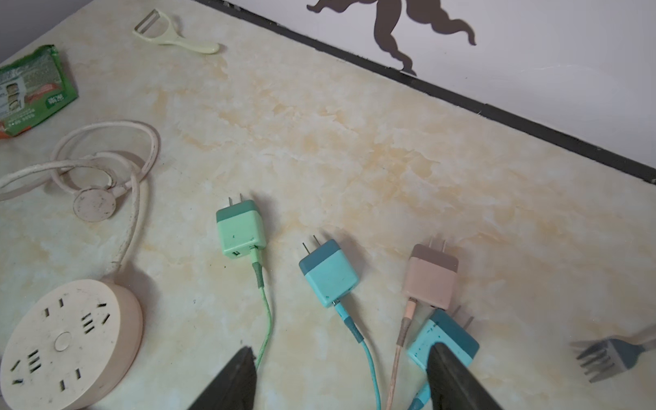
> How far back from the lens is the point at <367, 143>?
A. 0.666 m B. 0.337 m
B
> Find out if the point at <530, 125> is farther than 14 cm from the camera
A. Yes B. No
A
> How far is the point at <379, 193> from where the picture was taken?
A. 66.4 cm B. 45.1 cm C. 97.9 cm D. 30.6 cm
D
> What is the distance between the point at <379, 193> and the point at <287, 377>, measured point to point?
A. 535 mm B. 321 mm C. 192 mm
C
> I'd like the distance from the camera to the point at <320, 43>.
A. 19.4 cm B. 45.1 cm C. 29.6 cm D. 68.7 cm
B
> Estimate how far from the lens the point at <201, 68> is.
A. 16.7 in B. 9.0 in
A
